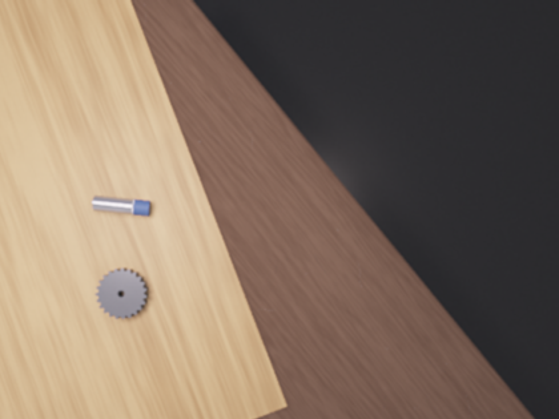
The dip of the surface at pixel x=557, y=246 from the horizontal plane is 0°.
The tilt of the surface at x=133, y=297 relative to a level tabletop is 1°.
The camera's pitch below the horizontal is 83°.
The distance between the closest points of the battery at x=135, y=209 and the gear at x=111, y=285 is 47 millimetres.
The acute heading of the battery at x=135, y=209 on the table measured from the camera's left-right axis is 6°.
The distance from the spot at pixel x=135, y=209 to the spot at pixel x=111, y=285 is 69 millimetres.
